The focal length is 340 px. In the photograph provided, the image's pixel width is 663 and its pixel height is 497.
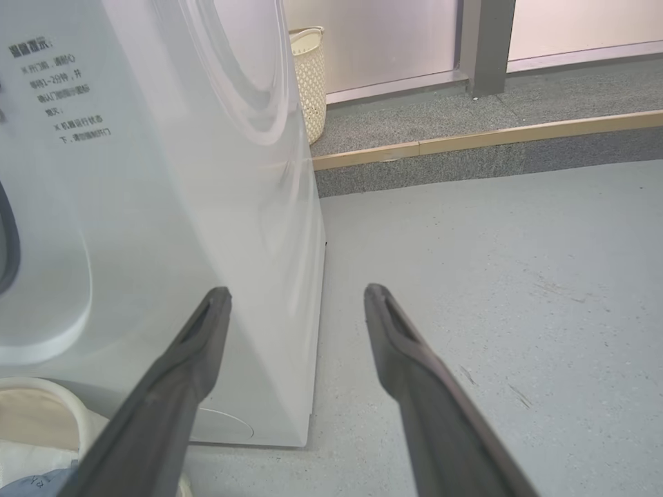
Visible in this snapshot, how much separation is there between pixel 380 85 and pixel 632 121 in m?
0.649

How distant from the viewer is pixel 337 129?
1.009m

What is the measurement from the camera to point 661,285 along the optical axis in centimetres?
58.2

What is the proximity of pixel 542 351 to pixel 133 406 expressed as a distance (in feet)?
1.934

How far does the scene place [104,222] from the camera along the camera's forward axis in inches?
7.74

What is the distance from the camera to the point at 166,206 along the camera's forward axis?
18.8 centimetres

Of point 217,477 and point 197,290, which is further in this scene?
point 217,477

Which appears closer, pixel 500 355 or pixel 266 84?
pixel 266 84

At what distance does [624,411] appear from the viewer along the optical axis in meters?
0.446

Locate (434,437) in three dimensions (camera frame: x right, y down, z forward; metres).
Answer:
(0.020, 0.037, 0.068)

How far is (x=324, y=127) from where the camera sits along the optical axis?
103.0 centimetres

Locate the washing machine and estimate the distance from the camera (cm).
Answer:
[168,172], 17.5 cm

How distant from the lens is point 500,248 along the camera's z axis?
703 mm

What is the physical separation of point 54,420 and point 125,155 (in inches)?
15.06

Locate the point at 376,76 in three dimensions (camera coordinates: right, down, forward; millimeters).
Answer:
(146, -564, 1134)

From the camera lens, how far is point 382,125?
98.5cm

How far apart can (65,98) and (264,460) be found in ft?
1.534

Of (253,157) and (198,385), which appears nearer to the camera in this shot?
(198,385)
